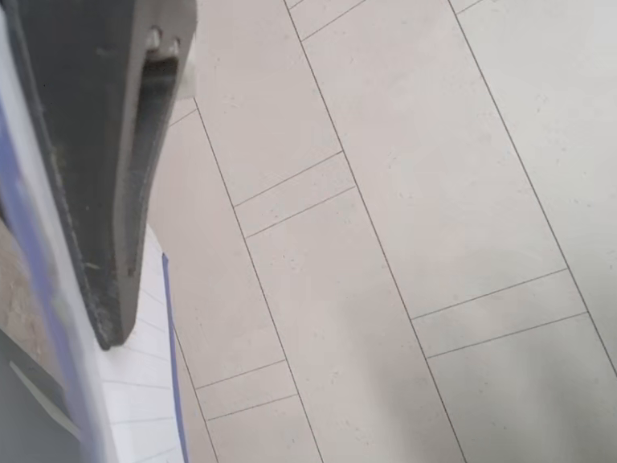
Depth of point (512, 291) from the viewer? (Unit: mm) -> Maybe 575 mm.
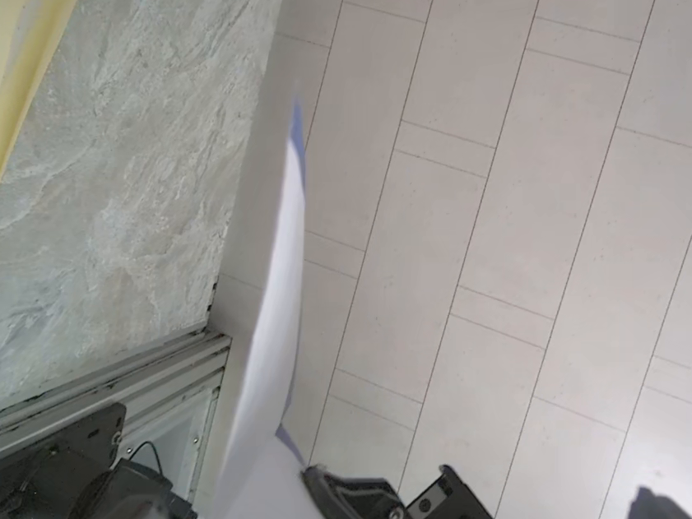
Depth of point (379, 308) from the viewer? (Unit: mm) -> Maybe 749 mm.
